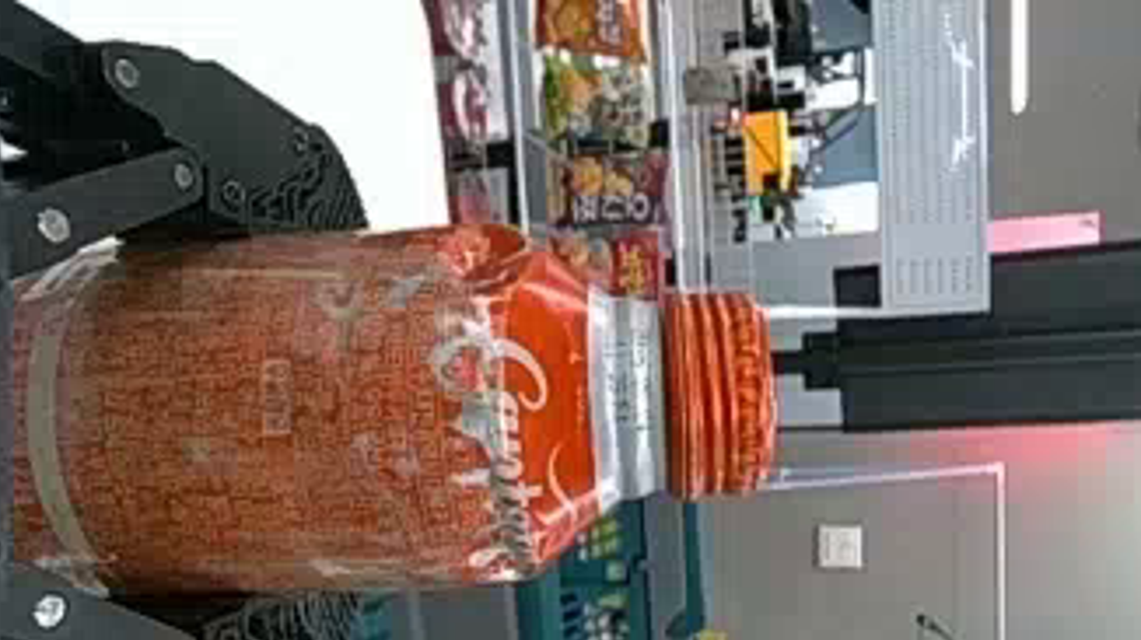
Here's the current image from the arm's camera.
**Imagine someone sliding the red-orange bottle at column 376, row 410 over to the ribbed red-orange cap at column 719, row 396. Right or left, in the image?**
right

**Is a gripper opening of 3 centimetres wide enough to fit around the ribbed red-orange cap at column 719, row 396? (yes/no)**
Yes

